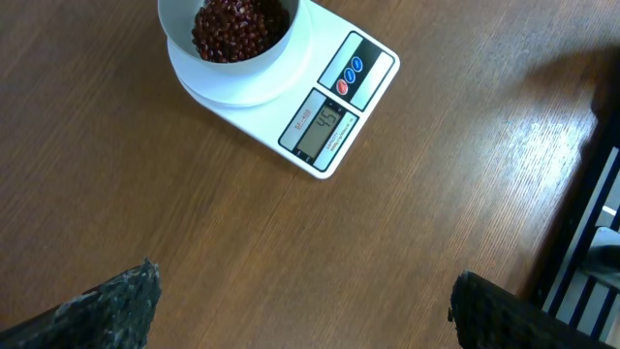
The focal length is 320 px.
| TCP delta to the bowl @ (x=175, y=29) (cm; use signs: + is left and down and forward) | +11.8, -6.6, +23.1 |
| the display offset from the gripper tips along pointing direction (cm) | 23.7 |
| camera depth of the scale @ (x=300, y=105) (cm) | 31.3 |
